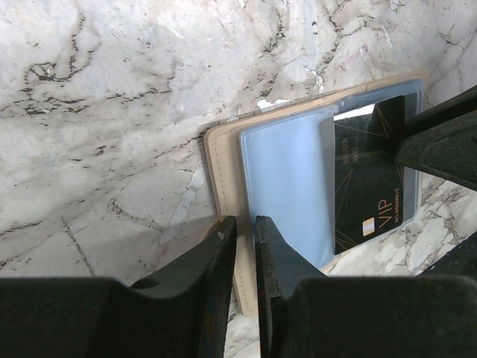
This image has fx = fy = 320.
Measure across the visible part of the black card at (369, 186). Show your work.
True size ~ 7.8 cm
Edges: (369, 114), (369, 239)
Size in the image = 239 - 114 = 125 px
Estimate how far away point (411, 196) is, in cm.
22.0
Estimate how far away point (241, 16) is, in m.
0.130
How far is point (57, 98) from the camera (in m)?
0.103
